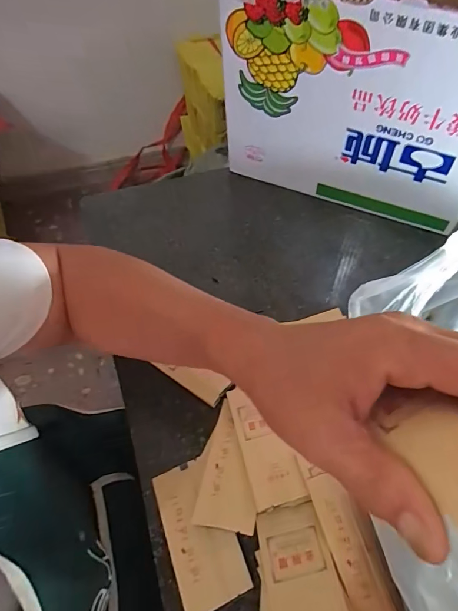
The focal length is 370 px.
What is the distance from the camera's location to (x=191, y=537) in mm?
320

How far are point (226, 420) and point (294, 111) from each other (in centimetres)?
37.8

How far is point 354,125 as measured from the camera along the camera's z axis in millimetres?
430

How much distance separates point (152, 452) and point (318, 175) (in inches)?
16.17

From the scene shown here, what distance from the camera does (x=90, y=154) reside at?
168.1 cm

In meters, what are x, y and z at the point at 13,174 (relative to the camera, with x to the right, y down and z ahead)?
(-0.870, -0.558, 1.689)

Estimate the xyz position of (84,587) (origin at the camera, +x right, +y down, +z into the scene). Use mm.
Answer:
(-90, 185, 268)

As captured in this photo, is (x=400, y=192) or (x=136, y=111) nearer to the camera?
(x=400, y=192)

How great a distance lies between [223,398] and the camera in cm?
38.1

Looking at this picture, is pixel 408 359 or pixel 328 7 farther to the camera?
pixel 328 7

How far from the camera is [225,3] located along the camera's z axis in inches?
15.52

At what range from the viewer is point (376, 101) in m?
0.40

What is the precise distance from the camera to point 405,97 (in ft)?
1.23

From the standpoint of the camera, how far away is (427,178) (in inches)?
17.18

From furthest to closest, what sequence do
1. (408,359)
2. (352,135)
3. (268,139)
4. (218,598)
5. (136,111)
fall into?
(136,111), (268,139), (352,135), (218,598), (408,359)

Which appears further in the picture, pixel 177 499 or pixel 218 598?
pixel 177 499

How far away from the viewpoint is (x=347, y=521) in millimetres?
295

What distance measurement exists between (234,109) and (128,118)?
48.26 inches

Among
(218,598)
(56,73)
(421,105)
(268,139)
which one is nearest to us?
(218,598)

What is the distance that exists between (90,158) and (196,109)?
592mm

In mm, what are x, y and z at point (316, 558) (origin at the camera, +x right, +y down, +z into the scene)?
(72, 193, 284)

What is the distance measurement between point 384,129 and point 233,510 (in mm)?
436

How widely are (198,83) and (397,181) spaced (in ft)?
3.40
